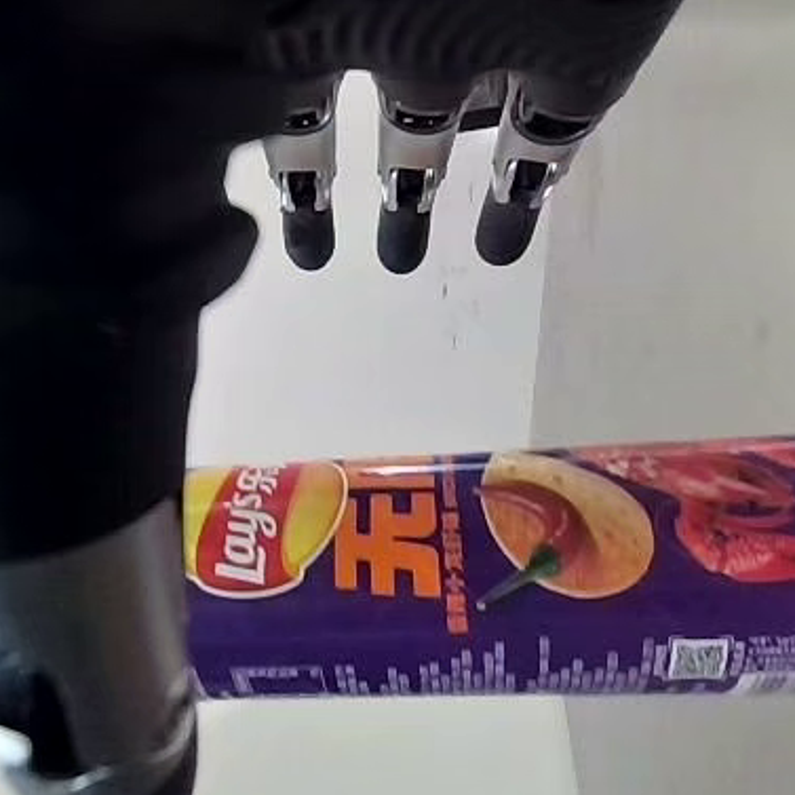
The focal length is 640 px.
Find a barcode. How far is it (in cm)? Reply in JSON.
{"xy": [696, 656], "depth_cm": 14.4}
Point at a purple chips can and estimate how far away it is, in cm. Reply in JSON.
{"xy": [762, 566], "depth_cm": 14.4}
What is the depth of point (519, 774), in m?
0.599
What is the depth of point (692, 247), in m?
0.316
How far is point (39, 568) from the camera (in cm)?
6.5
